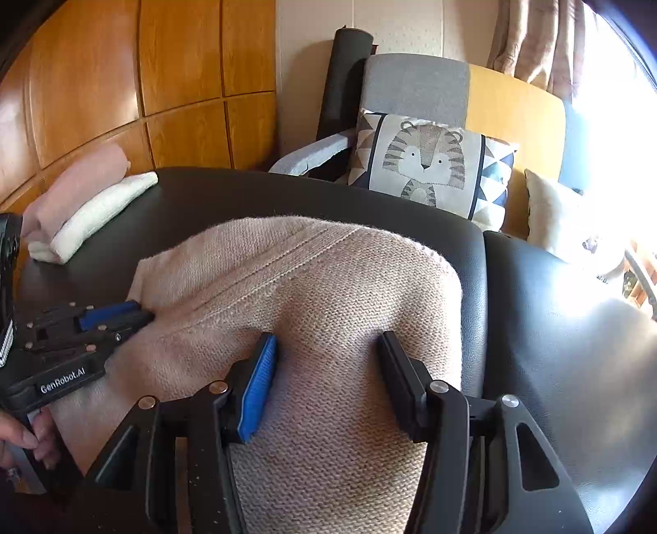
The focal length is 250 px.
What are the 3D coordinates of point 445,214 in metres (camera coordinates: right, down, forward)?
(0.185, -0.091, 0.346)

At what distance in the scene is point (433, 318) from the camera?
11.8 centimetres

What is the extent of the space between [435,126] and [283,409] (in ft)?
2.645

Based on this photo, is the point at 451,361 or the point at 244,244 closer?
the point at 451,361

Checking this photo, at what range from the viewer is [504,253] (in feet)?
0.914

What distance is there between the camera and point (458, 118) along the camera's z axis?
62.0 centimetres

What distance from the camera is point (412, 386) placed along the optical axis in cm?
7.9

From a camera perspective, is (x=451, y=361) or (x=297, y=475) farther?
(x=451, y=361)

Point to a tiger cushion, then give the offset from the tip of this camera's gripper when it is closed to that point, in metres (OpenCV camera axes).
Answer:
(427,159), offset (0.299, -0.367, 0.507)

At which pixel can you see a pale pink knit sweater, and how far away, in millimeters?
(329,279), 132 millimeters

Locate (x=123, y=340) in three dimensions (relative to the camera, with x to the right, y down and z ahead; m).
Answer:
(-0.143, 0.047, 0.135)

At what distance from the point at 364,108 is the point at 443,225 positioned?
0.673 meters

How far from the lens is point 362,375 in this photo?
10.1 centimetres

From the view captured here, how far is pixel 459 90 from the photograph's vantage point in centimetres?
57.8

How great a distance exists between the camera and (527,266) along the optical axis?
0.847 ft

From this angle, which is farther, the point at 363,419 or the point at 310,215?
the point at 310,215

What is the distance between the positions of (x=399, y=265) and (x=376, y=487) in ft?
0.356

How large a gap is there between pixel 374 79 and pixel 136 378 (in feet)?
3.264

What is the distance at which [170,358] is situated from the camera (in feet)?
0.389
